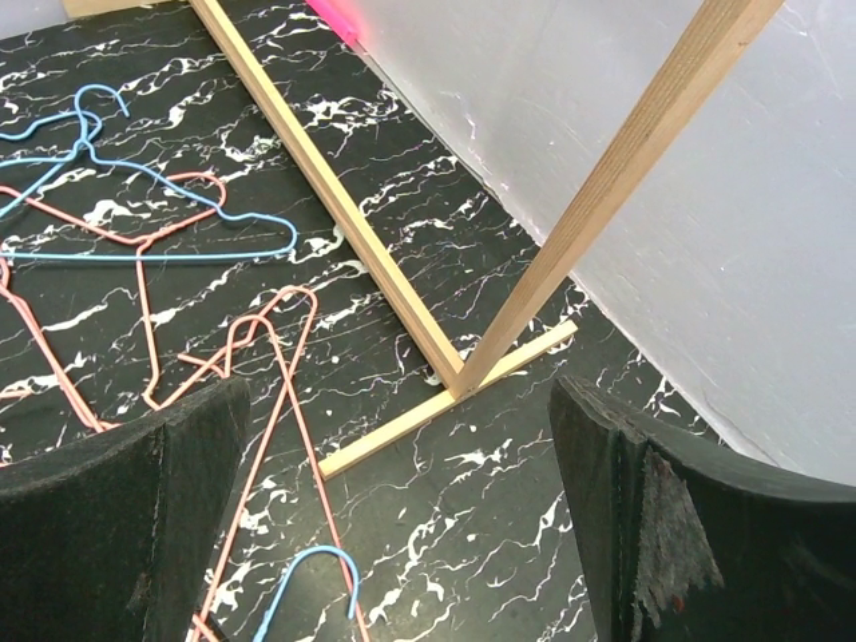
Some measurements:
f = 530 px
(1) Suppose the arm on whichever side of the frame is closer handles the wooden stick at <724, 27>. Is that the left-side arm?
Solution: no
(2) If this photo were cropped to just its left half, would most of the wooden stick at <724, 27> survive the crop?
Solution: no
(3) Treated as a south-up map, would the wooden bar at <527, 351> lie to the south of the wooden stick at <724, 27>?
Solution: no
